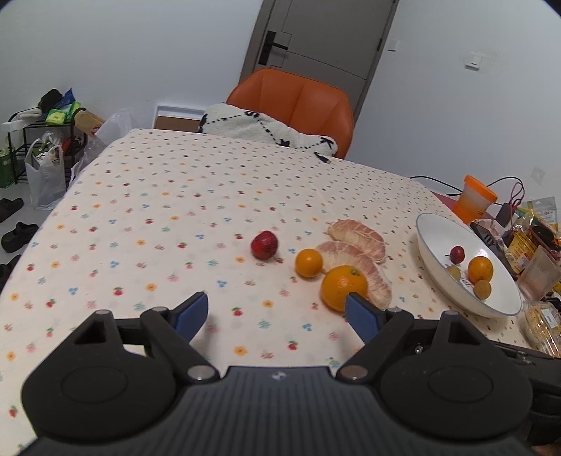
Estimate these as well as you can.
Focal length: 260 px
In terms of the image's left and right, which way does the red fruit located at (265,242) go to reach the white plate located at (439,233)? -> right
Does the red fruit located at (265,242) come in wider than 5.7 cm? -> no
Moving the small orange fruit located at (308,263) so it sits at the white plate located at (439,233): farther from the camera, or closer to the camera? -> farther
The red fruit located at (265,242) stays put while the white plate located at (439,233) is moved to it. Is that move closer to the camera or farther from the camera? -> closer
What horizontal direction, left or right, takes the white plate located at (439,233) to the small orange fruit located at (308,263) in this picture? -> left
Does the small orange fruit located at (308,263) stay within the width that fits between gripper fingers opened to 1 cm? -> no
